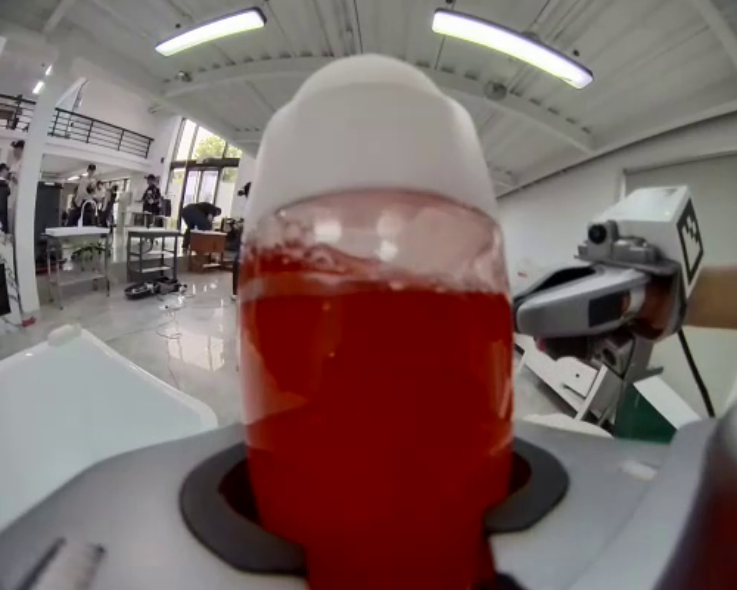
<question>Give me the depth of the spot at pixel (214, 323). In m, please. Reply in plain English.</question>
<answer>Maybe 1.83 m.</answer>
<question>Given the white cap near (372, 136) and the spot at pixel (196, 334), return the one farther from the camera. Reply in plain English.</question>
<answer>It's the spot at pixel (196, 334).</answer>
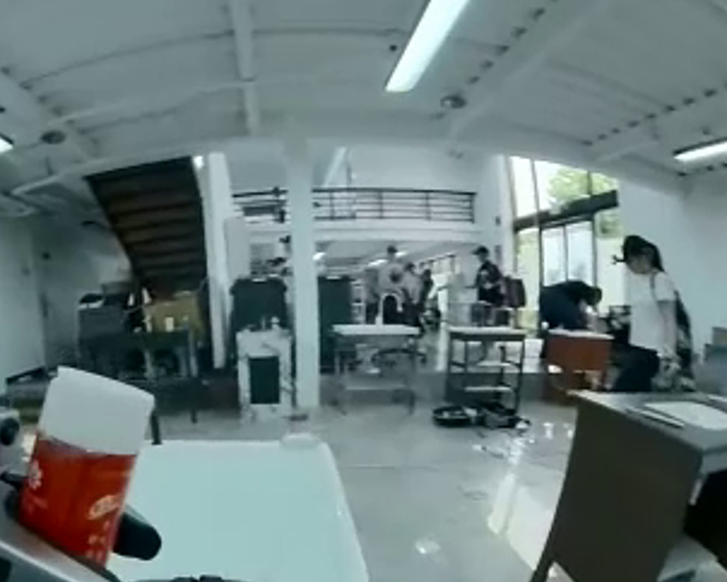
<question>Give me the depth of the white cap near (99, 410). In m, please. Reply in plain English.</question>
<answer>Maybe 0.13 m.</answer>
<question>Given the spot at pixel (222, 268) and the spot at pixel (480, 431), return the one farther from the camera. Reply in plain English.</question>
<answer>It's the spot at pixel (222, 268).</answer>
